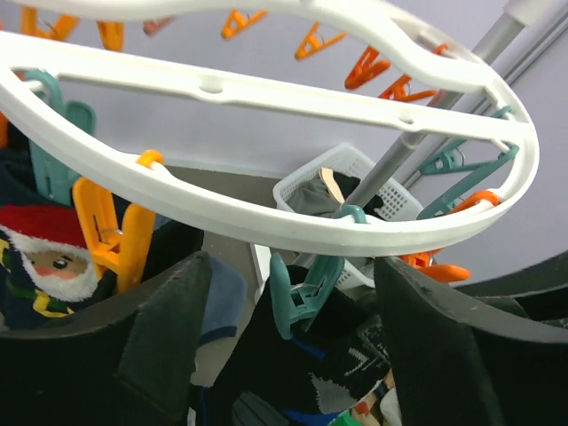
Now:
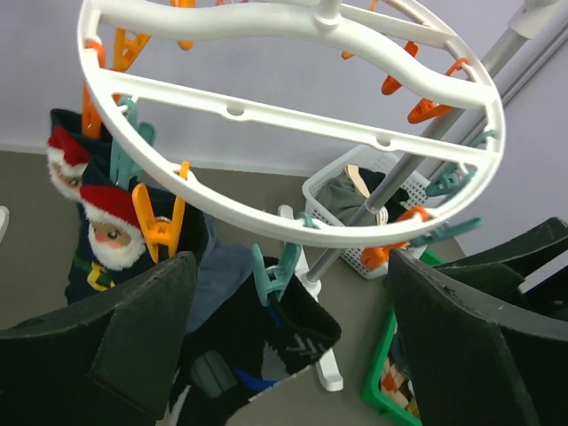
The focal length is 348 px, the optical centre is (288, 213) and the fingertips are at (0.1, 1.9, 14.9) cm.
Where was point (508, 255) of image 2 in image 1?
[524, 288]
